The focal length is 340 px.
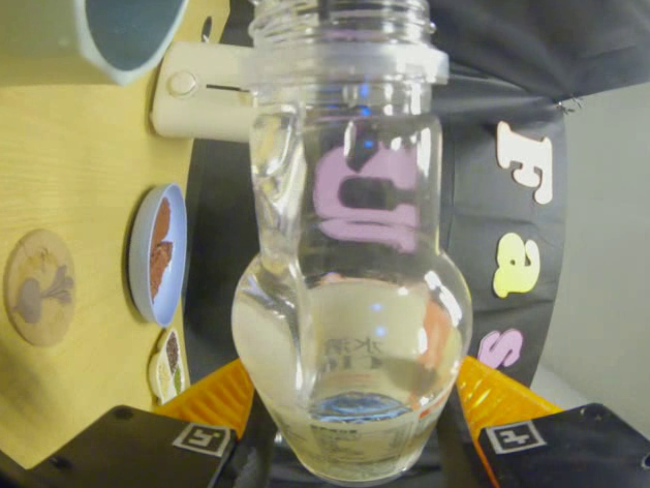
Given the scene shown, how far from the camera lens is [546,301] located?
3.980 ft

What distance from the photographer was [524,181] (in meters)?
1.180

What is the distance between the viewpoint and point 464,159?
107.1 centimetres

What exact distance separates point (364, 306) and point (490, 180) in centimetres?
121.8

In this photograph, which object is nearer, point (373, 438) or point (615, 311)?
point (373, 438)

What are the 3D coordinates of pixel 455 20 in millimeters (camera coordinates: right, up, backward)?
(364, 747, -729)

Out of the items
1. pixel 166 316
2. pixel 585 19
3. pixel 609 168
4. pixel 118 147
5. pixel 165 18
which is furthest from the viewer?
pixel 609 168

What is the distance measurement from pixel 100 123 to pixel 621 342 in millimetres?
1909

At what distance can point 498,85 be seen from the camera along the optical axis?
113.5cm

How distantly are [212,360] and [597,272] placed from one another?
5.441 feet

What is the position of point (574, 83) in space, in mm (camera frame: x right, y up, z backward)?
(1040, 761, -985)

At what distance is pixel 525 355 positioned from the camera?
1167 mm

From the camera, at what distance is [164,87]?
1.070 ft

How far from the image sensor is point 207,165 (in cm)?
83.5

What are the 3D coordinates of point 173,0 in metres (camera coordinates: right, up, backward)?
(-0.069, 0.112, -0.095)

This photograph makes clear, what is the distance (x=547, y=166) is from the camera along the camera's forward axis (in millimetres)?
1244

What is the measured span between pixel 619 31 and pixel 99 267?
1.473 metres

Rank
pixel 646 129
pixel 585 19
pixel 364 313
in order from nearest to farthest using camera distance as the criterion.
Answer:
pixel 364 313, pixel 585 19, pixel 646 129

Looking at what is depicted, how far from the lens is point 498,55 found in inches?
34.98

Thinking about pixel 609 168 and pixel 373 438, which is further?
pixel 609 168

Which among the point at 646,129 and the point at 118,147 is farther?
the point at 646,129

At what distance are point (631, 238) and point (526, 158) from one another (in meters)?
0.689

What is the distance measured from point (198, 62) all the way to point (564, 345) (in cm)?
195.1
